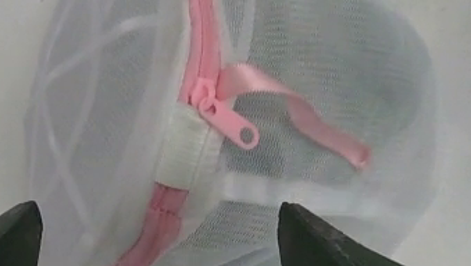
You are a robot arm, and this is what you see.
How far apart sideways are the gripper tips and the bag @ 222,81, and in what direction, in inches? 0.8in to the right
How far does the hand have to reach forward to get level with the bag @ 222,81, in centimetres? 4.3cm
